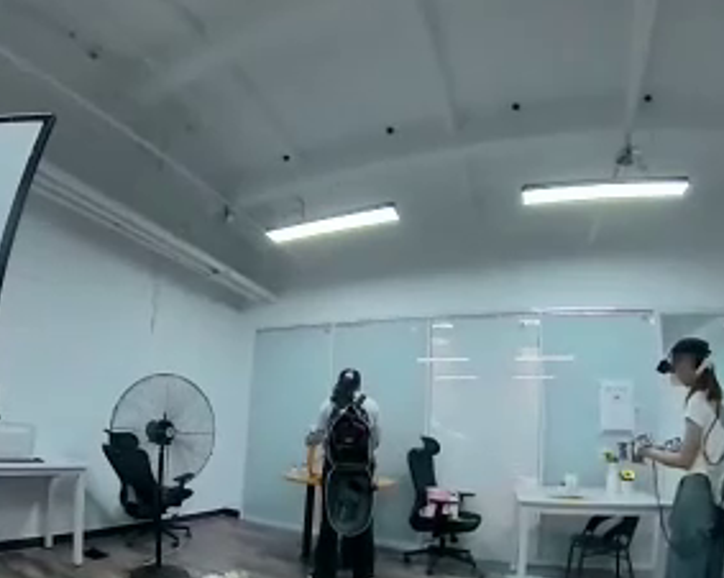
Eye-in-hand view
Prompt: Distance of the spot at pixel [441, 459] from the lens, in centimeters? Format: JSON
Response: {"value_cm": 332.5}

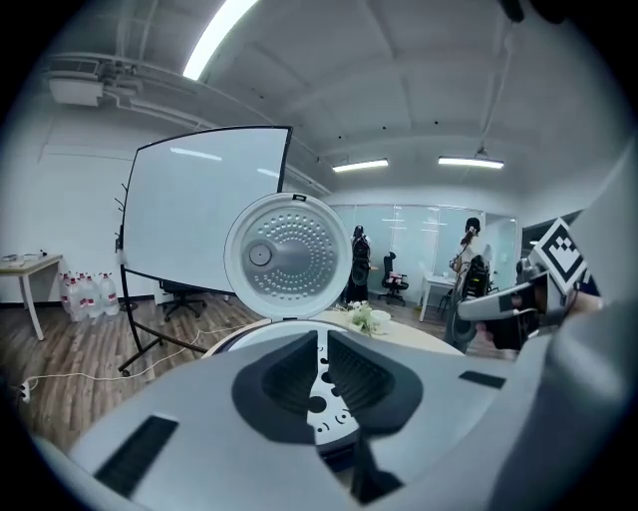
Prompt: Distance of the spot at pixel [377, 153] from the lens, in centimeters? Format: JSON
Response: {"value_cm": 316.6}

